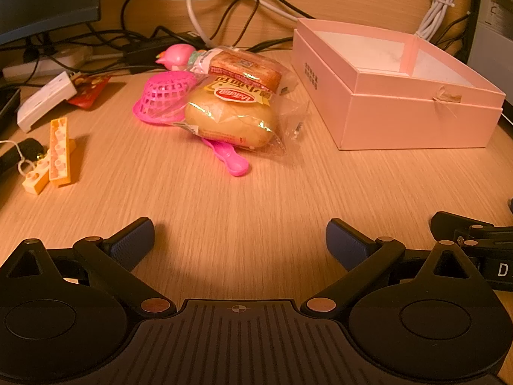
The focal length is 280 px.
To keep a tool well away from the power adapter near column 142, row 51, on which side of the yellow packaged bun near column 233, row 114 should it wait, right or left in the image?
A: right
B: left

A

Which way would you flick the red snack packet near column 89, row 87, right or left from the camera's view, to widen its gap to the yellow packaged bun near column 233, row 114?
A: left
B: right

A

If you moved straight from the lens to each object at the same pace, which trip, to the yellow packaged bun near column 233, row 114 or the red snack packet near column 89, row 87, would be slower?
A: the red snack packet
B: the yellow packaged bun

A

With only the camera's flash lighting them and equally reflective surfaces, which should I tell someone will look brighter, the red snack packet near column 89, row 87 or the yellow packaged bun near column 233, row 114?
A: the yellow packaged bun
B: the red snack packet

A

